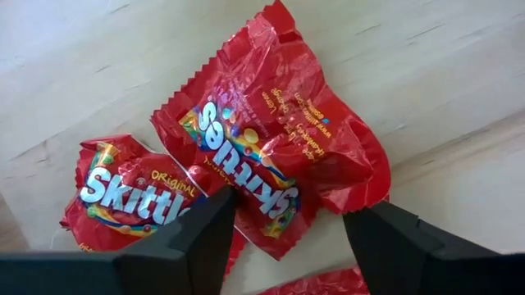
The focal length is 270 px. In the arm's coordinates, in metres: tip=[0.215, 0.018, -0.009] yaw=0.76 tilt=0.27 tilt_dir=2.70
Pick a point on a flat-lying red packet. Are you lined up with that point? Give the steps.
Flat-lying red packet: pixel (270, 139)
Where the gripper would land: (289, 196)
Offset right in the image ≈ -0.006 m
Offset up in the image ≈ 0.025 m
Image right, in the arm's axes = (cos(yaw), sin(yaw)) = (cos(0.76), sin(0.76)) = (0.725, 0.689)
Image up, in the arm's axes = (-sin(yaw), cos(yaw)) = (-0.689, 0.725)
Move = offset right × image right + offset up × image up = -0.006 × (0.725, 0.689) + 0.025 × (-0.689, 0.725) = (-0.022, 0.014) m
Target = tip + move = (0.215, 0.018) + (-0.022, 0.014) = (0.193, 0.032) m
Distance to move = √((-0.022)² + 0.014²) = 0.026 m
Lined up (within 0.02 m)? 0.026 ≥ 0.02, so no
